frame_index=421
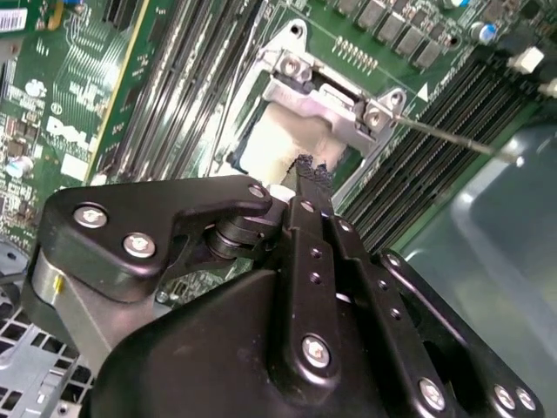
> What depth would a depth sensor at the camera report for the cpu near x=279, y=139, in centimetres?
roughly 16.5 centimeters
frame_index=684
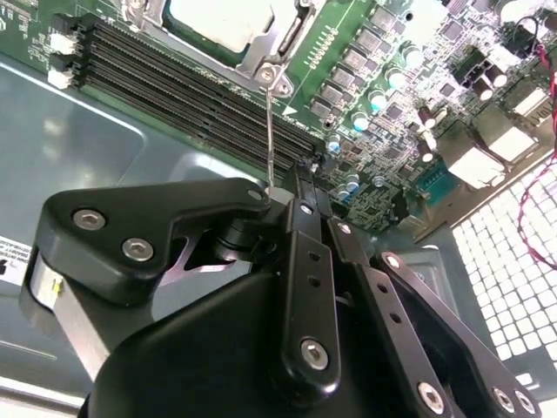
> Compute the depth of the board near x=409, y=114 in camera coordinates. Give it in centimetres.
roughly 18.9 centimeters
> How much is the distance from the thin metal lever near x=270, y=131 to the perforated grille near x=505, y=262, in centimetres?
roughly 13.4 centimeters
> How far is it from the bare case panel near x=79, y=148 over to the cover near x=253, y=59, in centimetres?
roughly 10.1 centimeters
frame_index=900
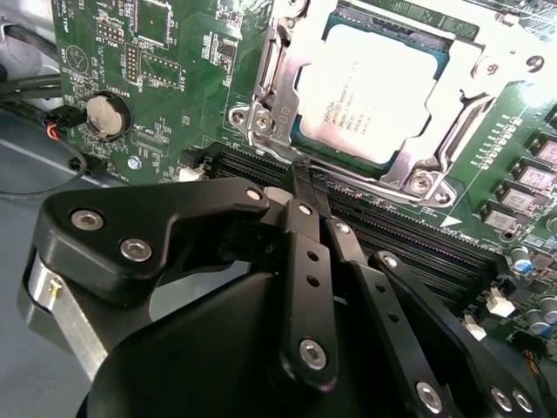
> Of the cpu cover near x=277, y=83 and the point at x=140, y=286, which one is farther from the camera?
the cpu cover near x=277, y=83
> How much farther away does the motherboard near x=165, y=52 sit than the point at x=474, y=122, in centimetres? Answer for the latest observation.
roughly 2.6 centimeters
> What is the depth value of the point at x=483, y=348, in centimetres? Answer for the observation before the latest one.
roughly 9.0 centimeters
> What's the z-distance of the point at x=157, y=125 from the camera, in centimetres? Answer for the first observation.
roughly 16.7 centimeters
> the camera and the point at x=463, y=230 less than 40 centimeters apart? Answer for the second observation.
yes
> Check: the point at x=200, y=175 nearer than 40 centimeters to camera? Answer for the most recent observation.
yes
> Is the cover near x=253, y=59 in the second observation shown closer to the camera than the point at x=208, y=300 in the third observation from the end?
no
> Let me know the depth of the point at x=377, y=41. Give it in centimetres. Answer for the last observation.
roughly 11.4 centimeters
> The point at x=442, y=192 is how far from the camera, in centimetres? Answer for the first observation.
roughly 18.7 centimeters
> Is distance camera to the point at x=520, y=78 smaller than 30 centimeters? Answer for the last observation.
yes
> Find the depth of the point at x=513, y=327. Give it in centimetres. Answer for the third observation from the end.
roughly 13.3 centimeters
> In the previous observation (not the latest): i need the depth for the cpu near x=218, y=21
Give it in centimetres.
roughly 16.0 centimeters
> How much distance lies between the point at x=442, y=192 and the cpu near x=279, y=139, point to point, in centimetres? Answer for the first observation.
roughly 9.5 centimeters
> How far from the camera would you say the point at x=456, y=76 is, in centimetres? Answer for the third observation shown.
roughly 11.5 centimeters
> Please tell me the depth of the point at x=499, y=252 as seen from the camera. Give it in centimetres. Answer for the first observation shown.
roughly 15.4 centimeters
